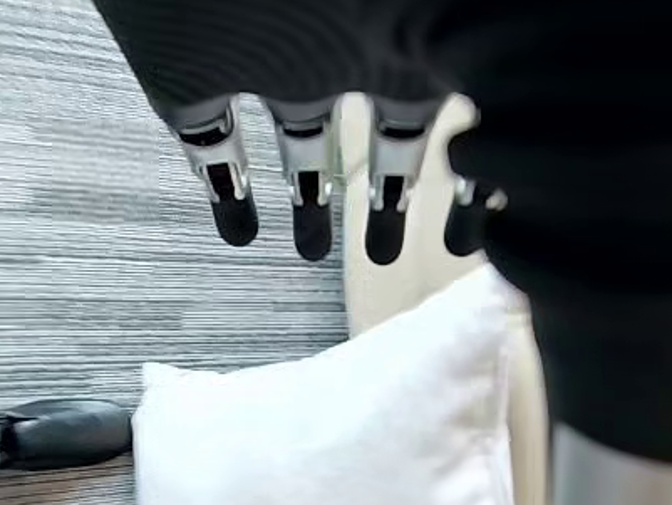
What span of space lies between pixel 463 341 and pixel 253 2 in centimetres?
27.2

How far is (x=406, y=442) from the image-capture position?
31.0 centimetres

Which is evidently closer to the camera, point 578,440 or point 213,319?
point 578,440

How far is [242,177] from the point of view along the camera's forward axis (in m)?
0.159

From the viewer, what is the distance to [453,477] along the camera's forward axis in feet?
0.990

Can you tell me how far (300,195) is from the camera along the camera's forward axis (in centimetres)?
17.3

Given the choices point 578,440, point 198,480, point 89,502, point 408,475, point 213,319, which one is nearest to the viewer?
point 578,440

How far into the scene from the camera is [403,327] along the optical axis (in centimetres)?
34.0

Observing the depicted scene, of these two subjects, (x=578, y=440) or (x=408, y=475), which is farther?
(x=408, y=475)

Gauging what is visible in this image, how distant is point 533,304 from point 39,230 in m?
0.641

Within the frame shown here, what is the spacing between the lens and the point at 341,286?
71.3 centimetres

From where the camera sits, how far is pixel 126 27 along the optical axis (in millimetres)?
85

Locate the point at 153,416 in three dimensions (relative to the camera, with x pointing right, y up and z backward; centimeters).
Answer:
(-17.9, -16.3, -52.1)

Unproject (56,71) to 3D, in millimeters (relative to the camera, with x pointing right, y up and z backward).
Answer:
(-306, 194, -659)

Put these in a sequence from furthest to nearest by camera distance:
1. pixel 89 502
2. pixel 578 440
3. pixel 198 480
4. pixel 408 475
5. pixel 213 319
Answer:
pixel 213 319
pixel 89 502
pixel 198 480
pixel 408 475
pixel 578 440

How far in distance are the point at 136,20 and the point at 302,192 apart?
9.2 centimetres

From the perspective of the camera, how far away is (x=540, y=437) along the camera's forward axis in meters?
0.335

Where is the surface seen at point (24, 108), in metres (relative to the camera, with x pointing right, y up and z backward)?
(-0.332, 0.149, -0.636)

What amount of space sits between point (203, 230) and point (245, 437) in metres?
0.337

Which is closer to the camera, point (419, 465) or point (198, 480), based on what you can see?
point (419, 465)

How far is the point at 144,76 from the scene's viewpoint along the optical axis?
9.5cm

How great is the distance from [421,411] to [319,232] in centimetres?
17.4

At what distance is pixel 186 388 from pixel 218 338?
0.124 meters
